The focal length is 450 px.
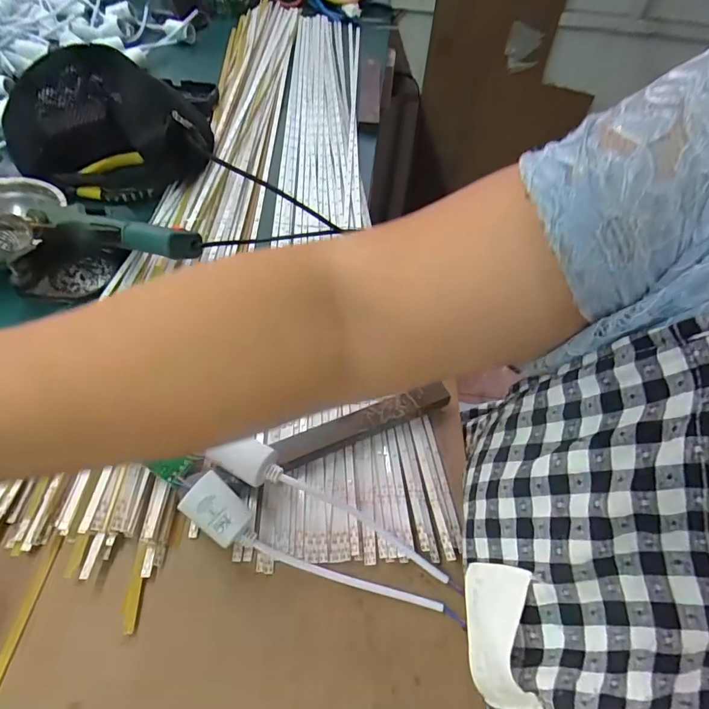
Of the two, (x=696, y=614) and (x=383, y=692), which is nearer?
(x=696, y=614)

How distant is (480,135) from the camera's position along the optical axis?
112.9 cm

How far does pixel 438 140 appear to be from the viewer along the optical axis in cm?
113.0

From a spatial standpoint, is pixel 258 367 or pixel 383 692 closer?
pixel 258 367

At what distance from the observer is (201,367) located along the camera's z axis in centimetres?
20.8

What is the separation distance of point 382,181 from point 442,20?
588 millimetres

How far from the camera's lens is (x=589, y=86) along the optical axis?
0.865m

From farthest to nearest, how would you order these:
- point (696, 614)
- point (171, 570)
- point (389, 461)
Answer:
point (389, 461) > point (171, 570) > point (696, 614)

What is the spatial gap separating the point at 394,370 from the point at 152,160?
44.8 centimetres

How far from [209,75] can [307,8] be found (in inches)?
7.44

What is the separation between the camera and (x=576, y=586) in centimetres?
19.1

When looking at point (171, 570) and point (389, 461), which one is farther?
point (389, 461)

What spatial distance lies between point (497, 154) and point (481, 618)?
4.091 feet

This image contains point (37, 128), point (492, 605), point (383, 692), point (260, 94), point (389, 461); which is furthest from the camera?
point (260, 94)

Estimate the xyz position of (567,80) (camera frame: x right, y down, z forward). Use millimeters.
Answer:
(393, -507, 836)

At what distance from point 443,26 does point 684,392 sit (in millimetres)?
761

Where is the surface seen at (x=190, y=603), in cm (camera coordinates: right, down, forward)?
(-10.7, 16.2, 29.4)

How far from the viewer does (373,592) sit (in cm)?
30.1

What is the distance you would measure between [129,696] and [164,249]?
1.061 ft

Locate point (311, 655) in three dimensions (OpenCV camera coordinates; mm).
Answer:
(-26, 187, 281)

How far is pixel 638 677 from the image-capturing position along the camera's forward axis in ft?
0.526

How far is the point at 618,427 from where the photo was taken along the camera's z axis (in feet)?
0.613

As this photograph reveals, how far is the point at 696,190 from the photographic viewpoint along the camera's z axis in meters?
0.156
